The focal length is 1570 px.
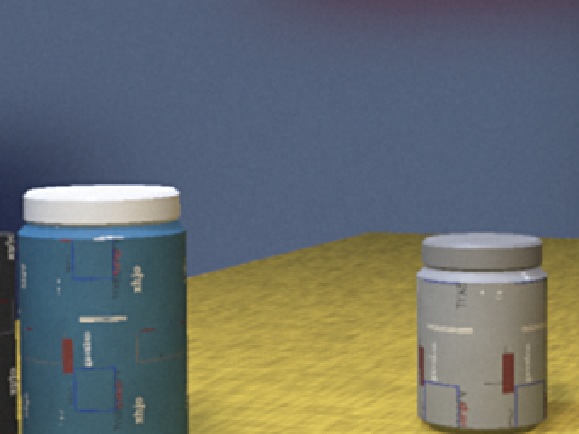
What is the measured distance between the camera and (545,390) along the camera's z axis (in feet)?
2.858

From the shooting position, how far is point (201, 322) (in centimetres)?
128.0

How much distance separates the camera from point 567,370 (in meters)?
1.050

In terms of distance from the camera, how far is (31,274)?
75.3cm

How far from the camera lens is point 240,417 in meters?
0.916

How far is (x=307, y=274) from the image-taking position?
158.6cm

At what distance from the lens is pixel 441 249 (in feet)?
2.808

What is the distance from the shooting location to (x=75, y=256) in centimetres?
73.9
